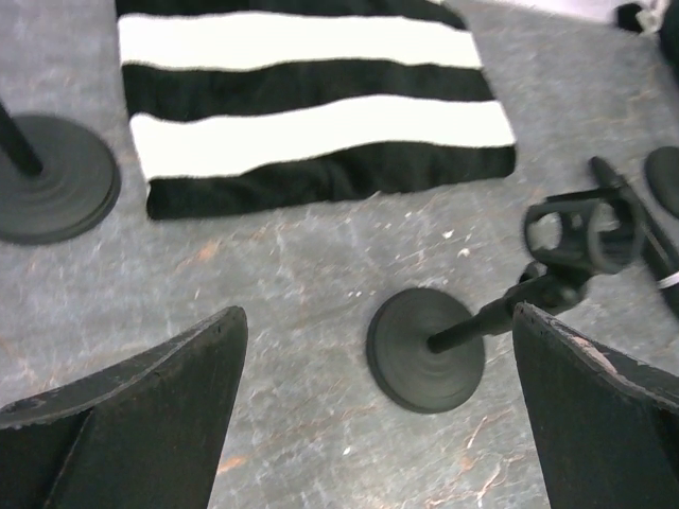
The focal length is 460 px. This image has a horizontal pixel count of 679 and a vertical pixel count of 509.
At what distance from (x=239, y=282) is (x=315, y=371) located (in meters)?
0.098

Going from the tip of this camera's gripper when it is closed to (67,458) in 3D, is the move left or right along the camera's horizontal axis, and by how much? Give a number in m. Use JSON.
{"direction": "left", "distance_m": 0.051}

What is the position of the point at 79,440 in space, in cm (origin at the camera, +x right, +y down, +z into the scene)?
(-3.8, 2.7, 7.1)

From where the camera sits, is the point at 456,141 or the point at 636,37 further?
the point at 636,37

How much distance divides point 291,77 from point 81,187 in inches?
8.08

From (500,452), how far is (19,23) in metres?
0.569

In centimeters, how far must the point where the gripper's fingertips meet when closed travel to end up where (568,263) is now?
11.4

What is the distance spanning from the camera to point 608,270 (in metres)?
0.193

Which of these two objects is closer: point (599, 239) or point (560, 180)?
point (599, 239)

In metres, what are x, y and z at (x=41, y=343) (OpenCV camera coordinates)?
(-0.211, 0.063, 0.346)

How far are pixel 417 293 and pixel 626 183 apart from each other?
0.314 metres

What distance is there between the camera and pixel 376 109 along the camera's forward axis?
0.441 metres

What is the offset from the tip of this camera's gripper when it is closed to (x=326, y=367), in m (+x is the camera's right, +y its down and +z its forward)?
(-0.023, 0.075, 0.237)

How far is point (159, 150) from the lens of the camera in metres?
0.384

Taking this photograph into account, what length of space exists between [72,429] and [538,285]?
8.92 inches

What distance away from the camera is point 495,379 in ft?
1.368

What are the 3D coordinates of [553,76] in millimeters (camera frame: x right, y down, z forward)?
(287, -239, 588)

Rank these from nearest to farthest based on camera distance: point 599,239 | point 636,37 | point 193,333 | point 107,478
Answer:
point 107,478 → point 193,333 → point 599,239 → point 636,37

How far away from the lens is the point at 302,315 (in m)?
0.396

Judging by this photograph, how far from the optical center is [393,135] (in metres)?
0.433

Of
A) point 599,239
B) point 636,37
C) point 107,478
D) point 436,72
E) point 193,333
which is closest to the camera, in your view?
point 107,478

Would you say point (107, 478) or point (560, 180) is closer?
point (107, 478)

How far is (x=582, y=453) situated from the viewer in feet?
0.301

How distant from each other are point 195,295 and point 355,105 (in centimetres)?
22.8

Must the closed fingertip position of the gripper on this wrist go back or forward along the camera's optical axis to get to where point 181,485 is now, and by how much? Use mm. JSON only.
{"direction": "back", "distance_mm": 44}

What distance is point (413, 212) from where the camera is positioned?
1.506ft

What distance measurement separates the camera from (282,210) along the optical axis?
0.426m
